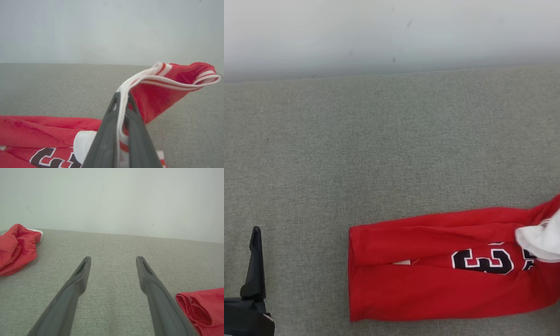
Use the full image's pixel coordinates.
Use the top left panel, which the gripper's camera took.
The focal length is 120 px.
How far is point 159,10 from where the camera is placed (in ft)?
1.349

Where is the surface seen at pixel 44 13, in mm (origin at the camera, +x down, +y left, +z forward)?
(-295, 282, 514)

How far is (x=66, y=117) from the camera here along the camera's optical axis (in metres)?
0.225

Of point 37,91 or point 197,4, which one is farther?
point 197,4

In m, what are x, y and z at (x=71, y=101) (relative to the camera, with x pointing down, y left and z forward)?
(0.038, 0.088, 0.273)

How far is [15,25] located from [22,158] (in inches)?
24.86

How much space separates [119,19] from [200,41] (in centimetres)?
34.2

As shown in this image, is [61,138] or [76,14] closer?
[61,138]

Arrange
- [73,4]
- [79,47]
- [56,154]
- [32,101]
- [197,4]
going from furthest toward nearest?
[79,47], [73,4], [197,4], [32,101], [56,154]

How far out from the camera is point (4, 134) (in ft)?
0.673

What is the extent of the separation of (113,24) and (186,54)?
338 millimetres

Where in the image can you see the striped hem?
(178, 85)

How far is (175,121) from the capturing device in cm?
21.2

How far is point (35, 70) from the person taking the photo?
1.368ft

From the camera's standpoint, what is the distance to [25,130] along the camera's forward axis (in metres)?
0.209

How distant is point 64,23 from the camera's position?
1.700 ft

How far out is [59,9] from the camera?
49.0 centimetres

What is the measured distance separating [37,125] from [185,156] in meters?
0.242
